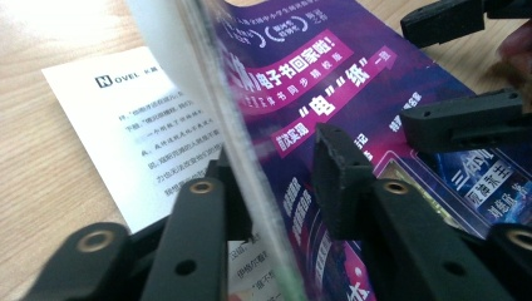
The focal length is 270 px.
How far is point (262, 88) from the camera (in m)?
0.136
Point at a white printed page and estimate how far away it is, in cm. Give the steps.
Location: (149, 136)
Endpoints: (88, 151), (187, 96)
Size in the image = √((187 − 88)² + (151 − 96)²) = 113 px
Real size ≈ 5.1 cm
Depth = focal length × real size ÷ size in the image = 270 × 5.1 ÷ 113 = 12.2 cm
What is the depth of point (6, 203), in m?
0.106
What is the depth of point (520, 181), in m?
0.127
